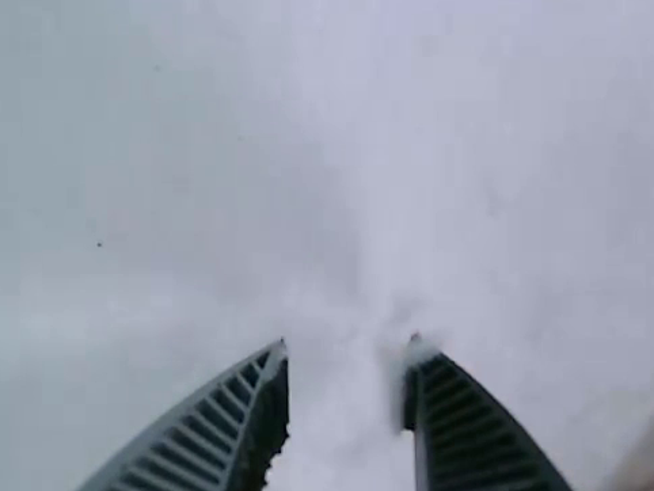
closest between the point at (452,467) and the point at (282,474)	point at (452,467)
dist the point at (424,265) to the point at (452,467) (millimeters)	56
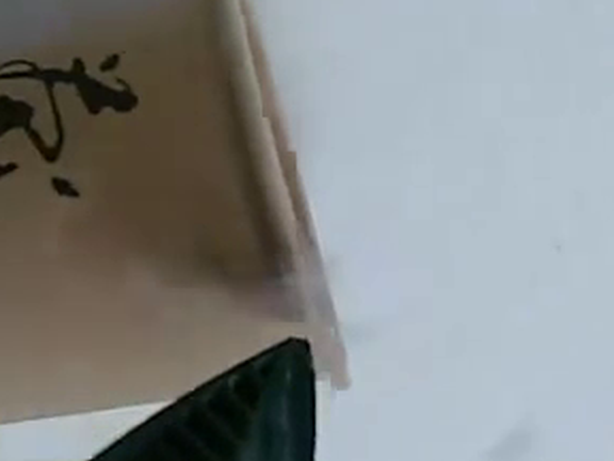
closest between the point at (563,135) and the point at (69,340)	point at (69,340)
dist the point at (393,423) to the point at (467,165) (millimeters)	71
